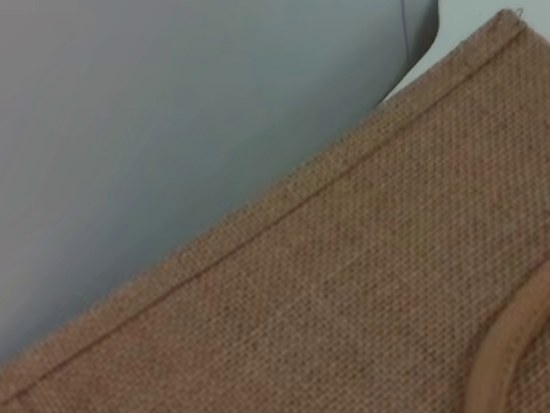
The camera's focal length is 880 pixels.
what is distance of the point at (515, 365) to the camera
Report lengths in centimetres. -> approx. 27.2 centimetres
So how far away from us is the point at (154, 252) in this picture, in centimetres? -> approx. 34.1 centimetres
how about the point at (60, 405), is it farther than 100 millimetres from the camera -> yes
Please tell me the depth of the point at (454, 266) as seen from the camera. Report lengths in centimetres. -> approx. 29.4 centimetres
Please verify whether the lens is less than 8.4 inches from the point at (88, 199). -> no
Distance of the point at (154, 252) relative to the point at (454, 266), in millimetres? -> approx. 116 millimetres
